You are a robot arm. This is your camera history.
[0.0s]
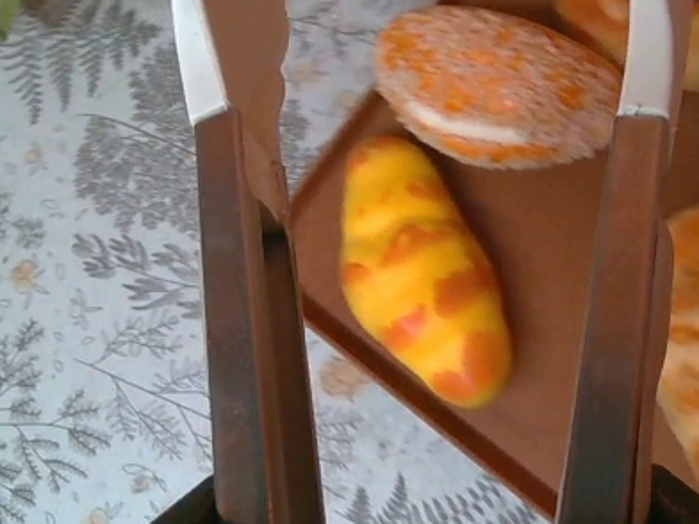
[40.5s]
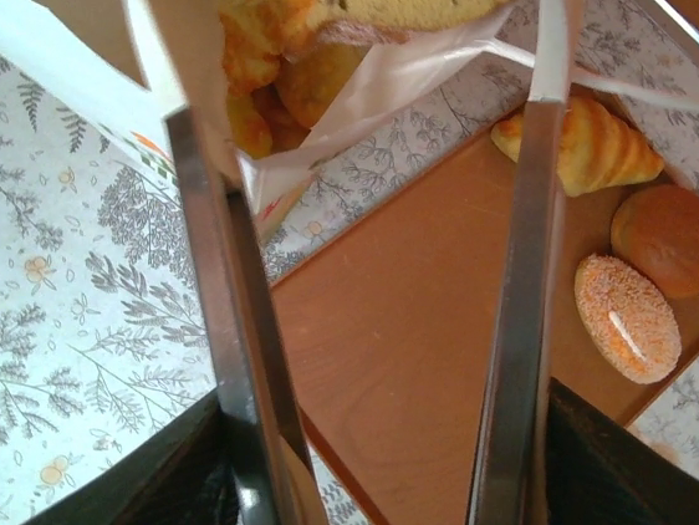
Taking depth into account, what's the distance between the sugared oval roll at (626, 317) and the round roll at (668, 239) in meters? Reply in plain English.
The direct distance between the sugared oval roll at (626, 317) and the round roll at (668, 239) works out to 0.075m.
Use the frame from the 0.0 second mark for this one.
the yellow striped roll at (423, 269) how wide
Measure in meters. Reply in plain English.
The physical width of the yellow striped roll at (423, 269) comes out to 0.060m.
